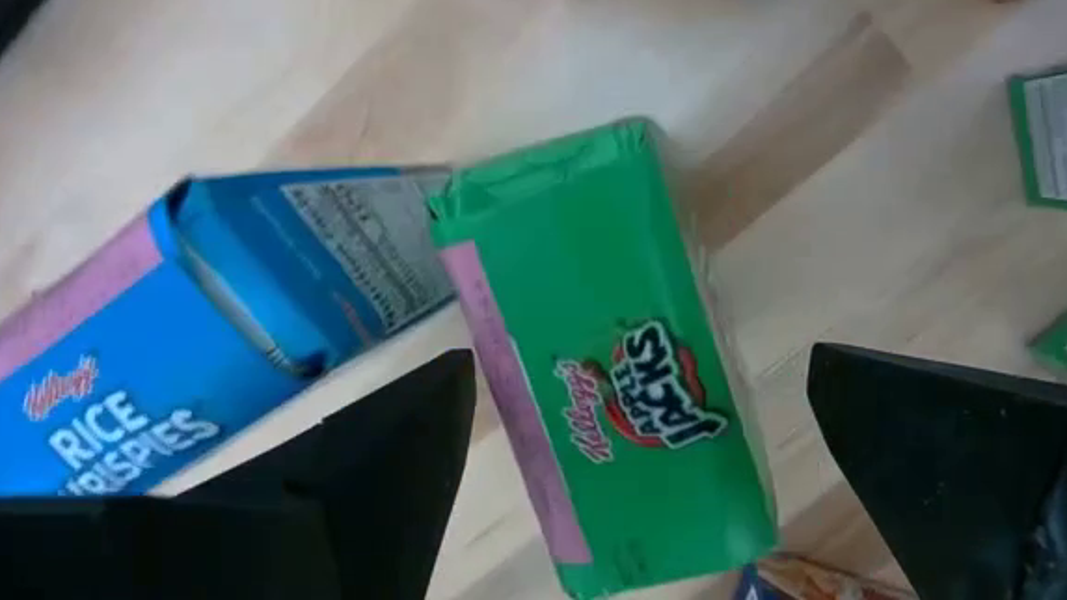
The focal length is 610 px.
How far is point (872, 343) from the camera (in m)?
0.21
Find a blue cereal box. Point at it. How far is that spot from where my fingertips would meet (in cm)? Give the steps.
Where the fingertips would meet: at (640, 375), depth ≈ 11.0 cm
Blue cereal box: at (270, 271), depth ≈ 10.0 cm
Forward = object depth - fingertip depth = 10.0 - 11.0 = -1.0 cm
Right of the fingertips ≈ -6.2 cm
Down from the fingertips ≈ -1.9 cm
Distance = sqrt(forward^2 + right^2 + down^2) = sqrt((-1.0)^2 + (-6.2)^2 + (-1.9)^2) = 6.6 cm
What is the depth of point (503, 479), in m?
0.23
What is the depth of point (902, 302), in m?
0.21
